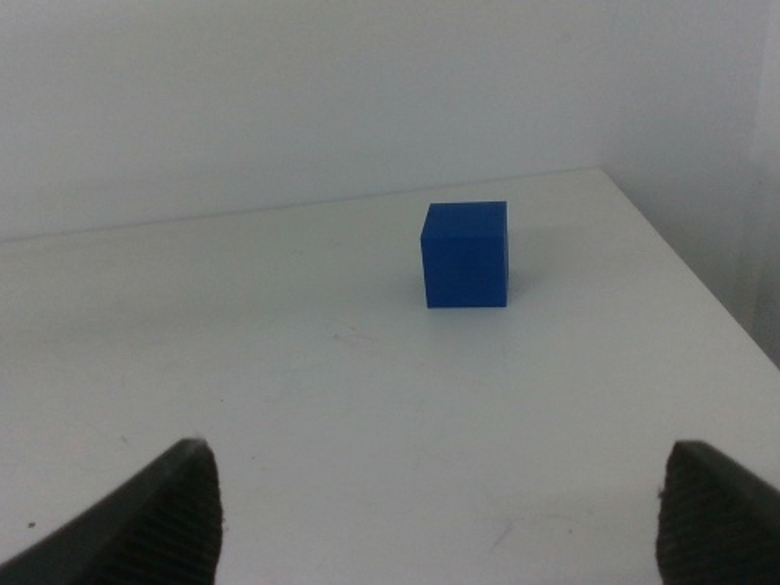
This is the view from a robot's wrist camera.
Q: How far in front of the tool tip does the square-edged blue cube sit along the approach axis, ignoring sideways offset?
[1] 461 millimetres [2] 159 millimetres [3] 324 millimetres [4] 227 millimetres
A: [3]
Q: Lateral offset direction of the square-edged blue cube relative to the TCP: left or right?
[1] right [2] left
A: [1]
